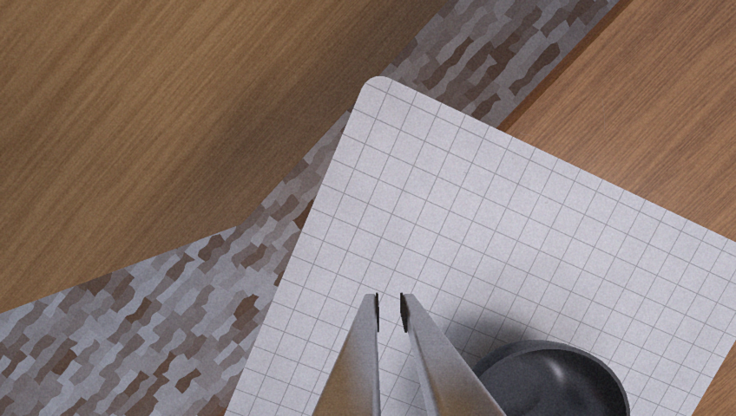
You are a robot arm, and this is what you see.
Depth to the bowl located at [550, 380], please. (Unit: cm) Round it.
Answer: Its depth is about 24 centimeters.
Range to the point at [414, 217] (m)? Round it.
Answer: About 0.23 meters from the camera.
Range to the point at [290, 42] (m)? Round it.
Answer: Around 0.40 meters.
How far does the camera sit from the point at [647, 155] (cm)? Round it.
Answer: Maybe 23 centimeters.
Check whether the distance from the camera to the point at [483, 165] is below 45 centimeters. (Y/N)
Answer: Y.
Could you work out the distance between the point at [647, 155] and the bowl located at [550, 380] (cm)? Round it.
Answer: It comes to 22 centimeters.
